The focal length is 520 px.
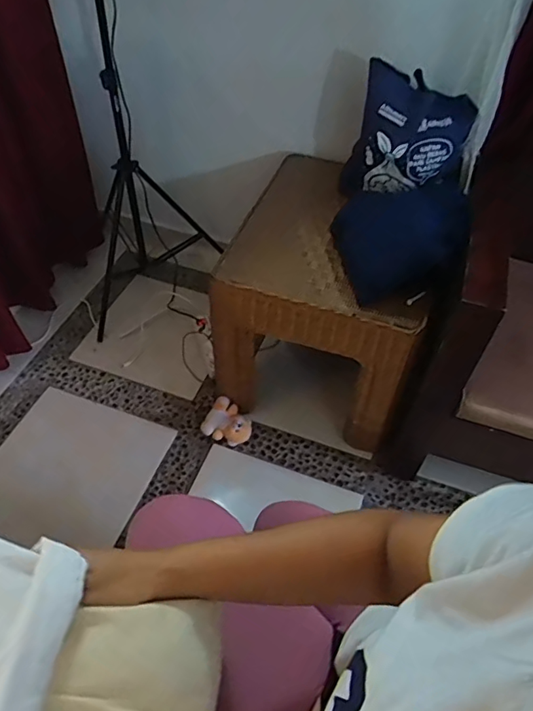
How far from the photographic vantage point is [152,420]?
1.37m

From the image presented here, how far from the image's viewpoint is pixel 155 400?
141.4 cm

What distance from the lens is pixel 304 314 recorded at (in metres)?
1.02

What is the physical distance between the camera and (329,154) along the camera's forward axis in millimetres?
1607

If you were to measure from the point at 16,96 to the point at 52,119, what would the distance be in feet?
0.49

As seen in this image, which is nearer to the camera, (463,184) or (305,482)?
(463,184)

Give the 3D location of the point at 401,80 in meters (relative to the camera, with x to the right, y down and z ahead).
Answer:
(0.254, -0.517, 0.976)

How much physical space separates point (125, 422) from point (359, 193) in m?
0.81

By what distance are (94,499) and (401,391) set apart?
0.75 meters

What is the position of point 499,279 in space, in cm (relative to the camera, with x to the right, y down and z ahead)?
(41.0, -13.3, 91.3)

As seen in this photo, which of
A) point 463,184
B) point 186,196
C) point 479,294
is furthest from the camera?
point 186,196

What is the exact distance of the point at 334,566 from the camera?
0.42 metres

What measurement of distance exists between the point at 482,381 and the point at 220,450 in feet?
2.07

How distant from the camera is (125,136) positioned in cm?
140.8

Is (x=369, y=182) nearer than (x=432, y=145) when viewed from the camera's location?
No

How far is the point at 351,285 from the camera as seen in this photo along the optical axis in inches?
41.40

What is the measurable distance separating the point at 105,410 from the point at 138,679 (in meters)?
1.09

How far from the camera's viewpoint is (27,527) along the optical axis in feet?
3.87

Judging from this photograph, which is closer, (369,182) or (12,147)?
(369,182)

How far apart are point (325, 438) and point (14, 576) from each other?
3.676 ft

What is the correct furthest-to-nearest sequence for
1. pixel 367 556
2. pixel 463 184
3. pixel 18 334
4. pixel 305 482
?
pixel 18 334, pixel 305 482, pixel 463 184, pixel 367 556

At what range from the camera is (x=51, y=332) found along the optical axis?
154.8 centimetres

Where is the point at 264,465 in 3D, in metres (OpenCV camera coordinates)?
(-0.006, 0.270, 1.272)
